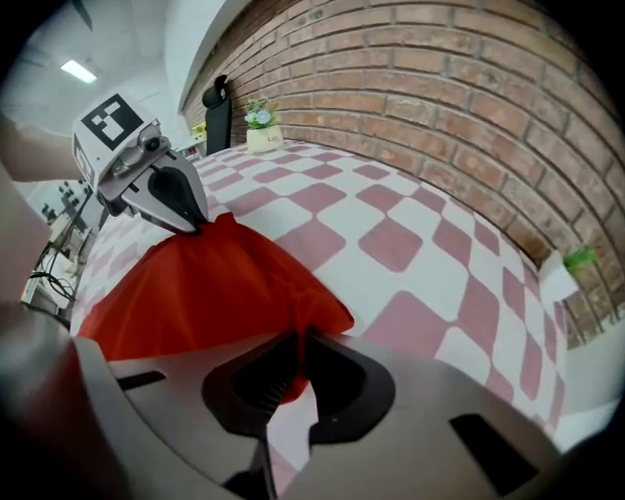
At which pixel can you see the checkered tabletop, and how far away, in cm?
[410,244], 18.1 cm

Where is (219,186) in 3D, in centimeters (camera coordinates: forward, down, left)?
(30.7, -15.0, 21.6)

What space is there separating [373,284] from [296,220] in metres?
0.132

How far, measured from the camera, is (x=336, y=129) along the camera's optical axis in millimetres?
397

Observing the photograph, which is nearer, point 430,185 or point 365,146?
point 430,185

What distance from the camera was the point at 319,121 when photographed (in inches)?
16.42

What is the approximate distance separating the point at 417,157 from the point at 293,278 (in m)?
0.388

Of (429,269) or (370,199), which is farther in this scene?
(370,199)

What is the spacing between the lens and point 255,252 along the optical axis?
6.07 inches

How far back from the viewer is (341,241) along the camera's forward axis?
0.611 feet

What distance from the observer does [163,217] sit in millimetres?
127

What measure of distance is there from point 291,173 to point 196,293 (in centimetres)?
29.8

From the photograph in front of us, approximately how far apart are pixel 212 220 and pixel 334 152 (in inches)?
15.18

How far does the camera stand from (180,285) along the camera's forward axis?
129 mm

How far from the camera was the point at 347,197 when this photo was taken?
0.251m

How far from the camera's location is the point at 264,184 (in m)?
0.291

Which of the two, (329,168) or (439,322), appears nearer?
(439,322)

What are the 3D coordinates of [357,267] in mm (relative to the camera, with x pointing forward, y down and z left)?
(162, 19, -49)
